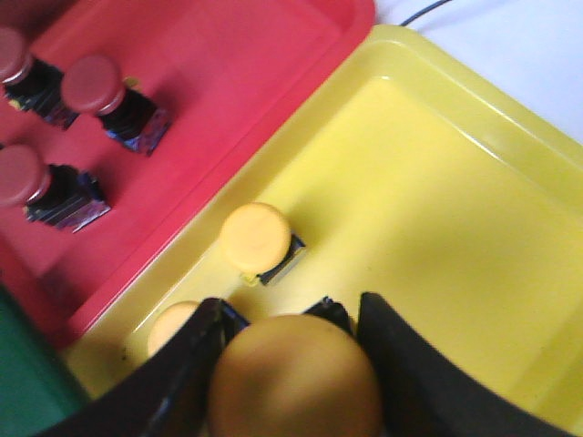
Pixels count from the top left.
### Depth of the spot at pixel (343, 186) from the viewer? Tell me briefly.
I'd estimate 31.2cm.

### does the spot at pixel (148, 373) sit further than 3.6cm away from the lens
yes

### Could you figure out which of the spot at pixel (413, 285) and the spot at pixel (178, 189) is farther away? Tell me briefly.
The spot at pixel (178, 189) sits farther back.

